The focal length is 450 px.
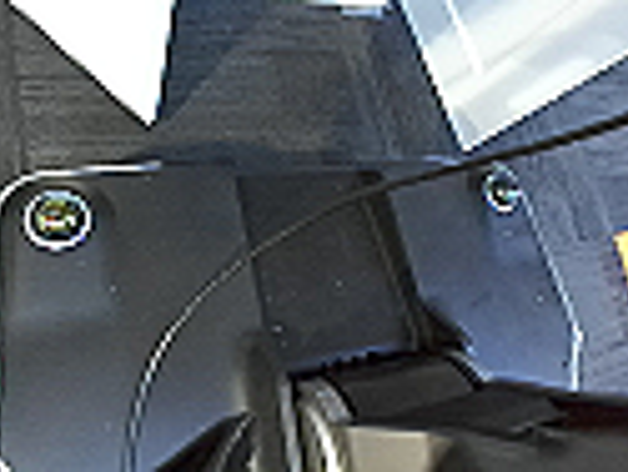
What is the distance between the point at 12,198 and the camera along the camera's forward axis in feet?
1.307

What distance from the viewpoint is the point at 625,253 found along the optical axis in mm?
1113

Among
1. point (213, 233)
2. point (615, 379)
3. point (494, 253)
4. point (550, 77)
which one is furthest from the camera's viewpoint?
point (615, 379)

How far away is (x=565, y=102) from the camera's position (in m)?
1.171

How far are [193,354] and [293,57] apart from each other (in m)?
0.675

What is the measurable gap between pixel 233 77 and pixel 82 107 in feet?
0.870

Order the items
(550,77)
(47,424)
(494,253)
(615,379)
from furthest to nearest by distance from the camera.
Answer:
1. (615,379)
2. (550,77)
3. (494,253)
4. (47,424)

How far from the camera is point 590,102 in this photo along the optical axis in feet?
3.966

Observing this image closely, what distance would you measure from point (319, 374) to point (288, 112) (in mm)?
547

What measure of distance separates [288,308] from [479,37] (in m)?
0.646

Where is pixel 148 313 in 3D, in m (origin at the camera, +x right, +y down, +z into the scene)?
(-0.151, 0.071, 0.407)

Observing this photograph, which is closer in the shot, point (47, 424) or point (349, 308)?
point (47, 424)

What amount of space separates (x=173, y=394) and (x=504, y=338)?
392mm

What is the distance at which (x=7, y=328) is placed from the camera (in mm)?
361

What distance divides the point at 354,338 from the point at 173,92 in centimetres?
53.4

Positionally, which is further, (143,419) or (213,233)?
(213,233)

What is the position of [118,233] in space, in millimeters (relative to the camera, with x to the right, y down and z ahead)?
(-186, -2, 424)

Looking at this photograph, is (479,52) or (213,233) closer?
(213,233)

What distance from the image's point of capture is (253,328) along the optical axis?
17.23 inches

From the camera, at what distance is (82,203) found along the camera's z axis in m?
0.411

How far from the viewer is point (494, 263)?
23.29 inches

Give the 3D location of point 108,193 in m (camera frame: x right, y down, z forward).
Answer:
(-0.200, -0.041, 0.434)

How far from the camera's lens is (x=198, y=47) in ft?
2.687
